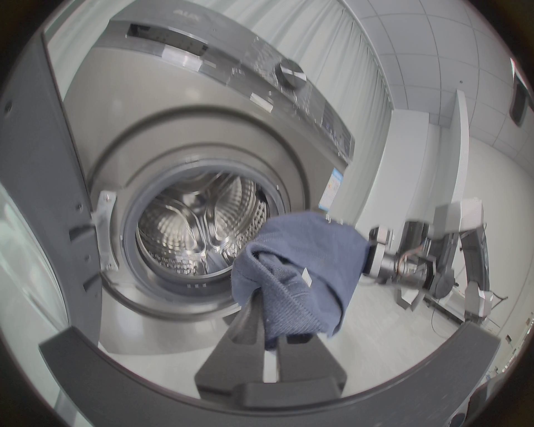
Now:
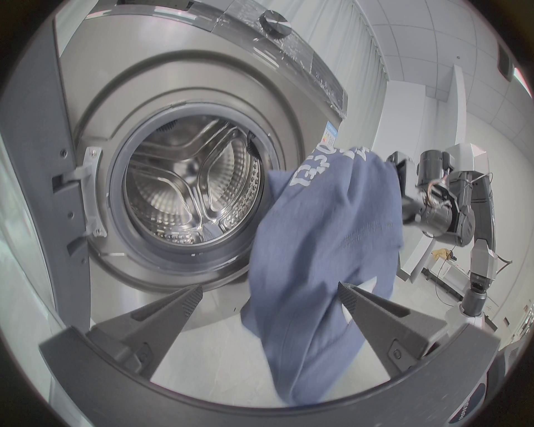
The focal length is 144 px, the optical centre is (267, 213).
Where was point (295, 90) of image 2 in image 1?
[305, 143]
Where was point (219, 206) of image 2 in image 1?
[223, 235]
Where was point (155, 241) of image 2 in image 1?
[162, 272]
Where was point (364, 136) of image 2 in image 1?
[369, 165]
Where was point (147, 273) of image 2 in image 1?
[153, 302]
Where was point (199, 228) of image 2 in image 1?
[203, 254]
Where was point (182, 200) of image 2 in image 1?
[188, 227]
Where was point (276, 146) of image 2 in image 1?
[282, 196]
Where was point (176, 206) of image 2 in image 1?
[181, 232]
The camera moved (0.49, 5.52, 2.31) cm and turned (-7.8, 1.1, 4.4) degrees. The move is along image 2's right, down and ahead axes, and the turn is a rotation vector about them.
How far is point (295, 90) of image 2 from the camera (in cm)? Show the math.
In image 1: (305, 143)
Lens distortion: too large to triangulate
Depth by eye ≈ 21.7 cm
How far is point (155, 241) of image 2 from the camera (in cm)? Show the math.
In image 1: (162, 272)
Lens distortion: too large to triangulate
Depth by eye ≈ 25.8 cm
